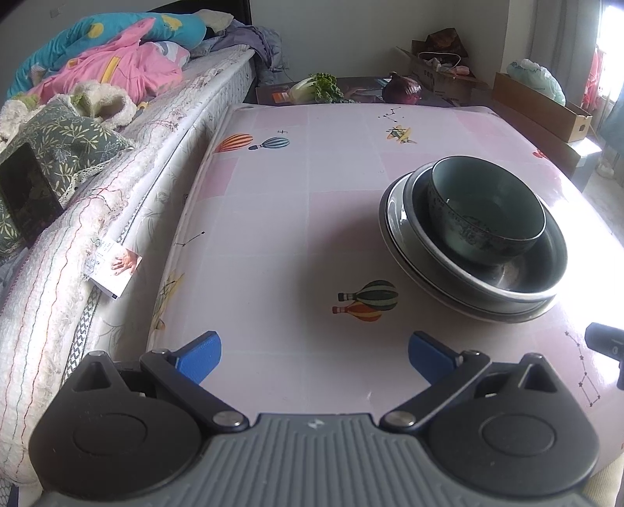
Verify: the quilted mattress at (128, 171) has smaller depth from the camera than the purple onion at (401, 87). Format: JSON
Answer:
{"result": true}
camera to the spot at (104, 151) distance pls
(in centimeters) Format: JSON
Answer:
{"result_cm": 33.9}
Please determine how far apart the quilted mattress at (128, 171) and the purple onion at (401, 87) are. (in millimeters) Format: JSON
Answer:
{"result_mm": 620}
